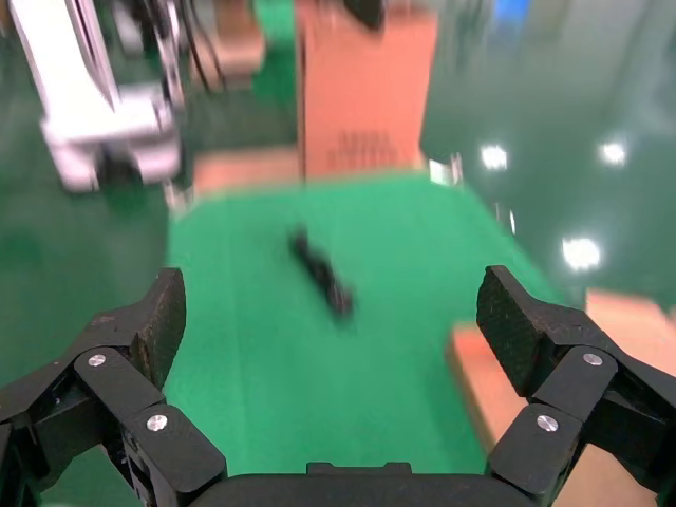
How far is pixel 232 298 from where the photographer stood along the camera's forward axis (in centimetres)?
69.4

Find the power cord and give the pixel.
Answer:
(322, 273)

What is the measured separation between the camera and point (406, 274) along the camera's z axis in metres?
0.743

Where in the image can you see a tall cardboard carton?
[364, 91]

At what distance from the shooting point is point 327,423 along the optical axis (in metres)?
0.541

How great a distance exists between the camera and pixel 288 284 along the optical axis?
0.721 meters

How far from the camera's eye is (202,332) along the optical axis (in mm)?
642

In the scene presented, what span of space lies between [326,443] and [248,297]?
0.856 ft

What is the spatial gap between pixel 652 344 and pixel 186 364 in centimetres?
62.7

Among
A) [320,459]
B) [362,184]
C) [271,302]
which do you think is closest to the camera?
[320,459]

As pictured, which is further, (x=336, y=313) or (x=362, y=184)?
(x=362, y=184)

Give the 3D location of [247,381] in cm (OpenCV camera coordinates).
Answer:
(-11.7, 16.5, 58.3)

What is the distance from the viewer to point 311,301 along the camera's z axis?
692 mm

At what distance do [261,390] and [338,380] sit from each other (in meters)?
0.098

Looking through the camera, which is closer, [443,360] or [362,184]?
[443,360]

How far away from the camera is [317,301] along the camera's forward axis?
0.693m

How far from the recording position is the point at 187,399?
1.833ft

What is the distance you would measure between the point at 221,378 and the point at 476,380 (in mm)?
322

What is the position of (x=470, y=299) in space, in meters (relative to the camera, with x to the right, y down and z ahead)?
(0.196, 0.069, 0.701)
